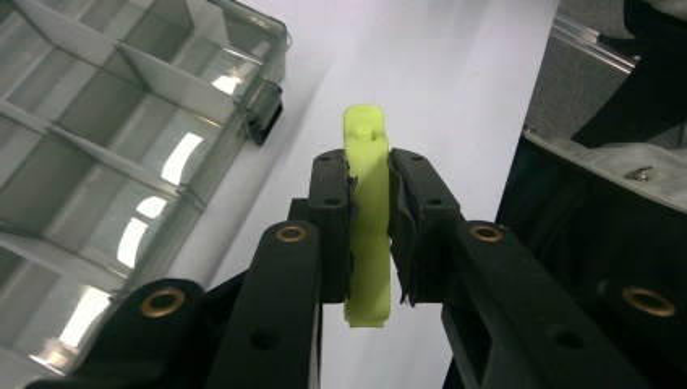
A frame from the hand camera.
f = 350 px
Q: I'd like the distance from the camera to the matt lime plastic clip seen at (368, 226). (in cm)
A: 9.7 cm
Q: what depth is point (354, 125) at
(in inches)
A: 4.0 in
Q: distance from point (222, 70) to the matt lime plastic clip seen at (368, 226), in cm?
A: 16.6 cm
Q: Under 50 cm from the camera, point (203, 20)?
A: yes
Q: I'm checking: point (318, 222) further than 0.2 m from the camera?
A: no
